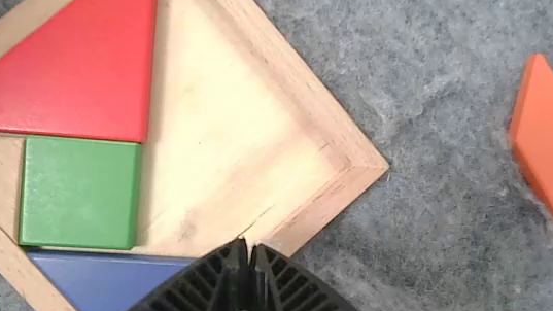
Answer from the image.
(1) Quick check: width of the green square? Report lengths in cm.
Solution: 4
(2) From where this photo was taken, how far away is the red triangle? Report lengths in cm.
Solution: 16
